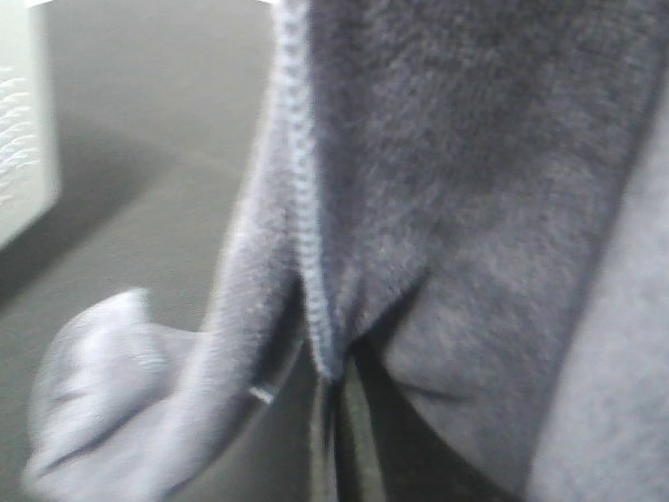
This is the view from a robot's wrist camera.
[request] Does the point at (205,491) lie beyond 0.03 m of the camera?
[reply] yes
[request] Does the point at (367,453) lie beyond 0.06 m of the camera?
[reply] yes
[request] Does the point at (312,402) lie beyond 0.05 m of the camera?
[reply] yes
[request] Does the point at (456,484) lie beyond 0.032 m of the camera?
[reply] yes
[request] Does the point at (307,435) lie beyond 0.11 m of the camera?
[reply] no
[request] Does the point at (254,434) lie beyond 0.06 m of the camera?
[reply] yes
